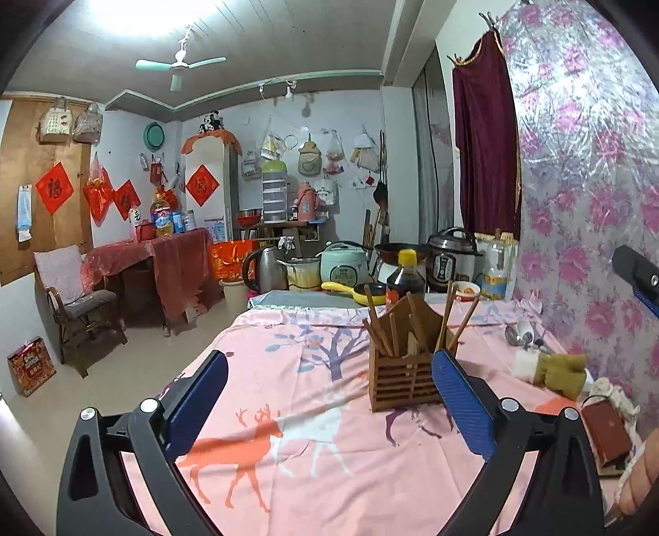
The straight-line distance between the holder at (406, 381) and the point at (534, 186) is 74.3 cm.
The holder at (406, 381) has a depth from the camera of 39.9 cm.
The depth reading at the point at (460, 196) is 114.5 cm.
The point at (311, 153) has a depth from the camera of 239.4 cm.
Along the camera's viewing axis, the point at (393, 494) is 24.1 cm out.
